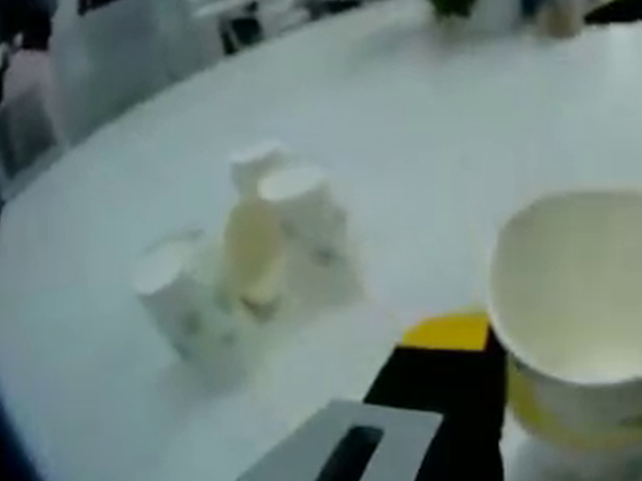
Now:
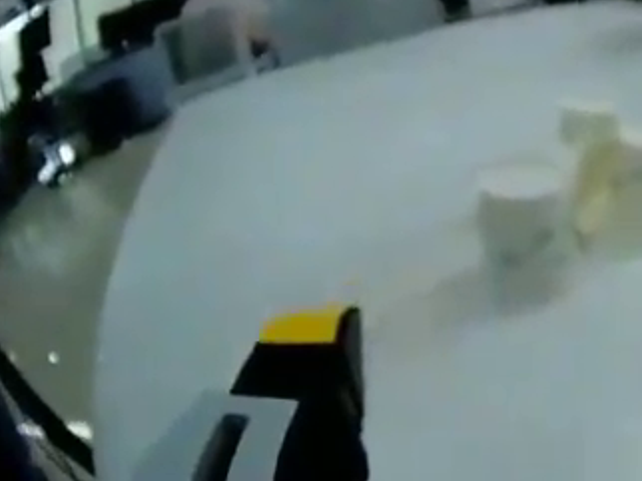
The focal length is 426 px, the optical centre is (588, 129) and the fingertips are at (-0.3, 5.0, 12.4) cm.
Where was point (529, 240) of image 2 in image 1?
[182, 328]
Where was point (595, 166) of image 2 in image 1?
[246, 228]
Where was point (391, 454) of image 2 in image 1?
out of view
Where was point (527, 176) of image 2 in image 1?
[167, 260]
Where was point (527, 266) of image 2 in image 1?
[197, 353]
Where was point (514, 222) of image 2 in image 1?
[166, 312]
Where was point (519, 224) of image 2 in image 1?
[169, 313]
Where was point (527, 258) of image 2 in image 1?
[191, 345]
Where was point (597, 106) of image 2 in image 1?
[264, 149]
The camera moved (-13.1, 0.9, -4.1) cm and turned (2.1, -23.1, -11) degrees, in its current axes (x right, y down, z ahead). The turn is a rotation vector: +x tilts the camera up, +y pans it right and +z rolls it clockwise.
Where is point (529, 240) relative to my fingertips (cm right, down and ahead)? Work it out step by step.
In image 1: (182, 328)
Lens distortion: too large to triangulate
Depth ≈ 24.4 cm
Right of the camera ≈ -3.5 cm
Down from the camera ≈ 6.6 cm
Offset = (right, down, depth) − fingertips = (-3.5, 6.6, 24.4) − (-0.3, 5.0, 12.4) = (-3.2, 1.6, 12.0) cm
Would the fingertips close on that exact spot? no
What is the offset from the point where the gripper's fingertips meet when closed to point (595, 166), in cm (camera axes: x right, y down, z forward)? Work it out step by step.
In image 1: (246, 228)
Lens distortion: too large to triangulate
Depth ≈ 31.5 cm
Right of the camera = (x − centre x) × depth ÷ focal length = (595 − 588) × 31.5 ÷ 426 = 0.5 cm
Down from the camera = (y − centre y) × depth ÷ focal length = (166 − 129) × 31.5 ÷ 426 = 2.7 cm
Offset = (right, down, depth) − fingertips = (0.5, 2.7, 31.5) − (-0.3, 5.0, 12.4) = (0.8, -2.3, 19.1) cm
Would the fingertips close on that exact spot? no
